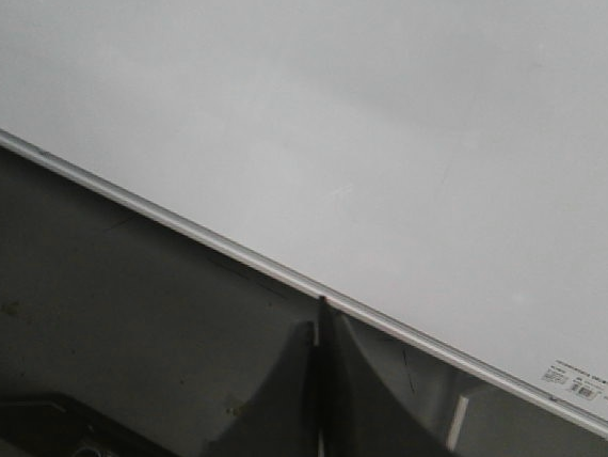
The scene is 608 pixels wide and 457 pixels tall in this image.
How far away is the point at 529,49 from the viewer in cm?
32.2

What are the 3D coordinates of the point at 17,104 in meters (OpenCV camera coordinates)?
(-0.262, -0.114, 0.488)

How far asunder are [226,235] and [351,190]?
133 millimetres

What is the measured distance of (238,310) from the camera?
1060mm

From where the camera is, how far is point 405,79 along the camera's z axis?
0.36 metres

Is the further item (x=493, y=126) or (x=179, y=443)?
(x=179, y=443)

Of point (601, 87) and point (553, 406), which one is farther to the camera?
point (553, 406)

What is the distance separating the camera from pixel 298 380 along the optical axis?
0.09m

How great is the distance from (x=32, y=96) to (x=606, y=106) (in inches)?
18.16

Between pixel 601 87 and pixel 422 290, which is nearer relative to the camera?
pixel 601 87

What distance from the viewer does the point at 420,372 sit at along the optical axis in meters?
1.03

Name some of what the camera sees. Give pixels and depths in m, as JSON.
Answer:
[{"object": "small label", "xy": [574, 382], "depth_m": 0.436}]

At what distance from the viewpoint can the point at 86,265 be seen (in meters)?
1.07

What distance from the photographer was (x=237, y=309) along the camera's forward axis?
1060 millimetres

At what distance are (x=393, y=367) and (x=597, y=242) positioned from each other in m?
0.73

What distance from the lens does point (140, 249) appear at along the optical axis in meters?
1.08

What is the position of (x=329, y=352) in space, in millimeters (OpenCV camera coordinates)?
(5, 23, 96)

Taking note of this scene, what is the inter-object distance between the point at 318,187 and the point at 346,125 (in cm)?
6.0
